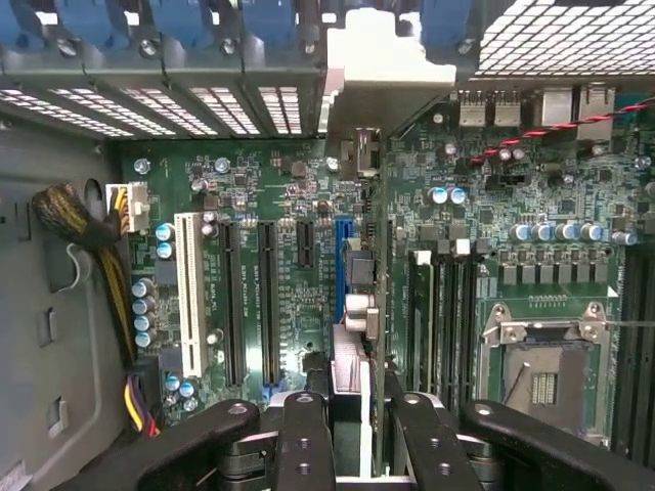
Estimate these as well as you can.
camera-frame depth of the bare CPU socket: 23.1 centimetres
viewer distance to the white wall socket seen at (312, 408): not in view
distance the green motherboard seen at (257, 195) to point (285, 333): 7.7 centimetres
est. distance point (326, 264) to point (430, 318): 6.4 centimetres
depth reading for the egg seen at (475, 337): no egg in this image
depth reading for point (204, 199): 21.3 centimetres
